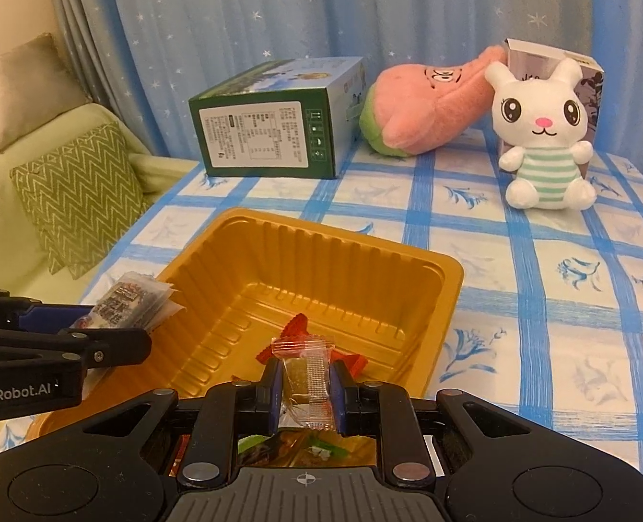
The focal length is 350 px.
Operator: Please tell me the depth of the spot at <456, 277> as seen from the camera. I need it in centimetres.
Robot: 23.7 centimetres
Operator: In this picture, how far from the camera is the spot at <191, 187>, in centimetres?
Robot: 50.7 centimetres
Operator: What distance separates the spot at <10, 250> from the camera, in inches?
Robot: 33.1 inches
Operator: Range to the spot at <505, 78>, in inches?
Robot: 14.0 inches
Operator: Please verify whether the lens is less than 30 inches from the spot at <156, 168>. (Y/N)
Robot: N
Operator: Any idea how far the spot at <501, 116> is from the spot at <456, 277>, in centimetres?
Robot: 25.2 centimetres
